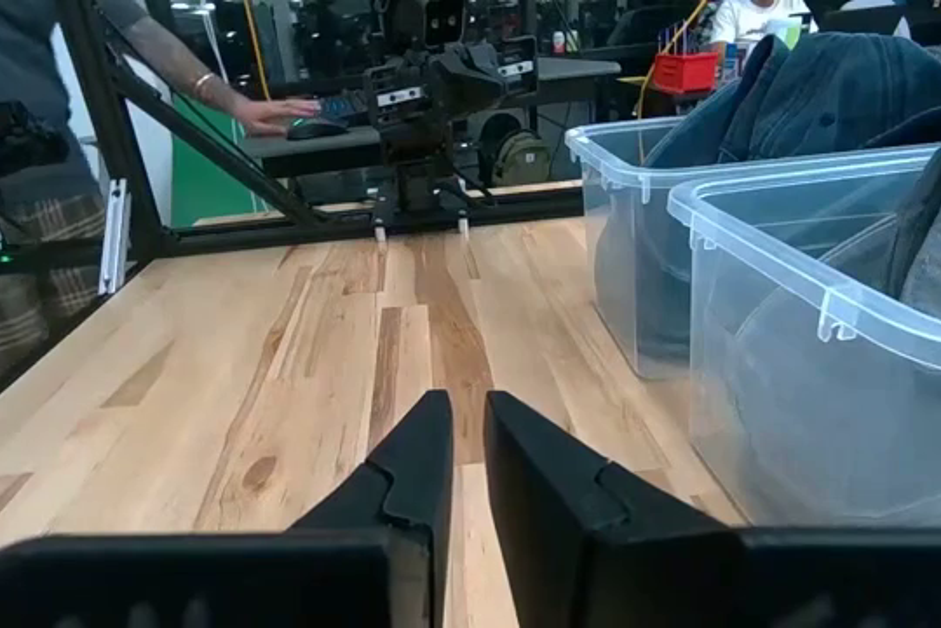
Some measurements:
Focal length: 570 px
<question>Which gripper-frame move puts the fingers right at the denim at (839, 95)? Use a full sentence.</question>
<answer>From the current fingertip position, the denim at (839, 95) is reached by moving 25.9 centimetres right, 6.2 centimetres up and 29.4 centimetres forward.</answer>
